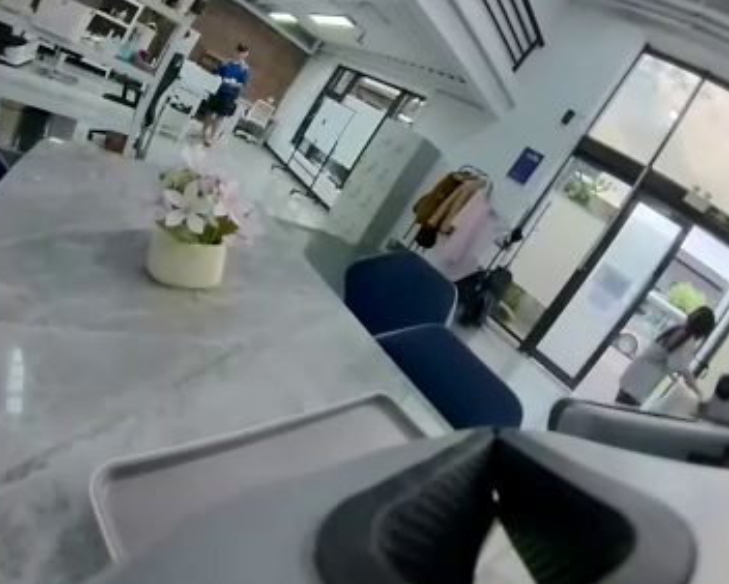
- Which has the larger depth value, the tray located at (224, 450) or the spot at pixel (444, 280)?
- the spot at pixel (444, 280)
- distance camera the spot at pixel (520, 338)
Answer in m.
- 3.48 m
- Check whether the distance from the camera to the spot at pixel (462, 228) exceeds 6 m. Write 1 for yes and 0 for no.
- 0
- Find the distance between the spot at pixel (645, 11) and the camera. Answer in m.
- 1.96 m
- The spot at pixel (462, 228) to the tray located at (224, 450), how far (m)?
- 3.47 m
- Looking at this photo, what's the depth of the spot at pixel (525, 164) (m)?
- 3.32 m
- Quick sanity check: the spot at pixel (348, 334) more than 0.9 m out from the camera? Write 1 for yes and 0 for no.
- 0
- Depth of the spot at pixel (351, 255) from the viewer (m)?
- 4.01 m
